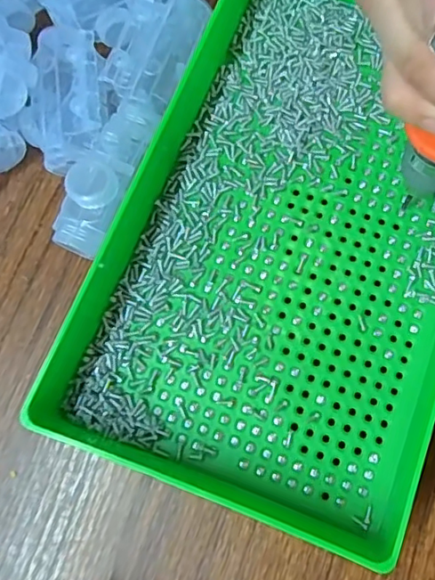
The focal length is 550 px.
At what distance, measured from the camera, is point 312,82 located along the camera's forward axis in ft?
0.851

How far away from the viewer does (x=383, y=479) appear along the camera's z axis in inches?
8.84

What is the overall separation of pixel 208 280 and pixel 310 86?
0.352ft

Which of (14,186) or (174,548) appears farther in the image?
(14,186)

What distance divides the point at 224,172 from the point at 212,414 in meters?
0.110

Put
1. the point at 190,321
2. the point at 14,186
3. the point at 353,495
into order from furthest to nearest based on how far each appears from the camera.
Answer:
the point at 14,186, the point at 190,321, the point at 353,495

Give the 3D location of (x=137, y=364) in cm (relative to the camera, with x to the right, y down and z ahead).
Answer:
(-3.2, 3.1, 24.9)

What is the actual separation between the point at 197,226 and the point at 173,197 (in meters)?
0.019

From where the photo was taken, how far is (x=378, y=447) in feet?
0.747

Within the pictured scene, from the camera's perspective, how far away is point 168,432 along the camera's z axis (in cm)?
24.2

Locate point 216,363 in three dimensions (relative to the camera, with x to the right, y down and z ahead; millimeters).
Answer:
(2, 31, 244)

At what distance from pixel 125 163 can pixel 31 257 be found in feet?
0.233

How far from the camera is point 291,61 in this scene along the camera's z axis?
26.4 centimetres

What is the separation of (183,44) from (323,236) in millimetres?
133

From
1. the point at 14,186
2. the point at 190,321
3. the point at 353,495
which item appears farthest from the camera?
the point at 14,186

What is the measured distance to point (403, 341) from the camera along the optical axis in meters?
0.234

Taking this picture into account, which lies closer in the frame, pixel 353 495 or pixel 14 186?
pixel 353 495

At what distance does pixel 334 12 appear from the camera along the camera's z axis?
0.873 ft

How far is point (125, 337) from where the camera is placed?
251 mm

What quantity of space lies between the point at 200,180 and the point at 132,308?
0.220 feet

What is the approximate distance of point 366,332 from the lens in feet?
0.776

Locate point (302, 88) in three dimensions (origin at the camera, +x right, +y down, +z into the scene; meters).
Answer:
(0.043, -0.100, 0.260)

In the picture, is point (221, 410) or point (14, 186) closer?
point (221, 410)
